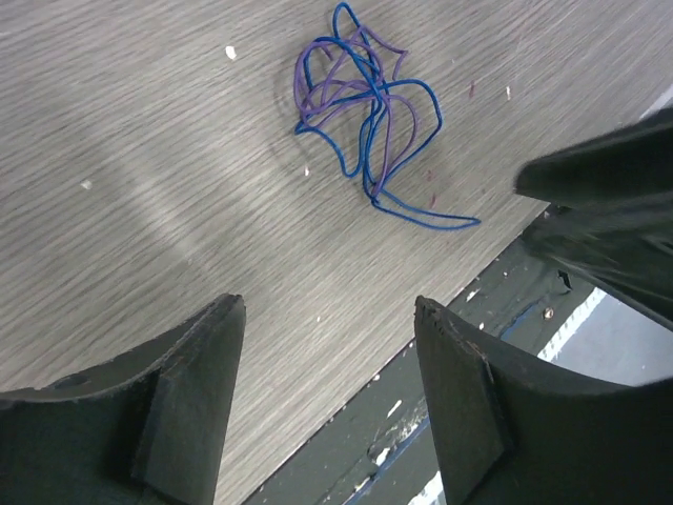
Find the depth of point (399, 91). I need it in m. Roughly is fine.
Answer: 0.22 m
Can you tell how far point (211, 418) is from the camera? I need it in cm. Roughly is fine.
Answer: 11 cm
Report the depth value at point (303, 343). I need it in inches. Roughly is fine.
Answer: 9 in
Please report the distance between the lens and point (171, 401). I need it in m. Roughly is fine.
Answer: 0.08 m
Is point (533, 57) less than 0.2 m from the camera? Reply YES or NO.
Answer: NO
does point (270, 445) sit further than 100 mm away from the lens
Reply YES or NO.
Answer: YES
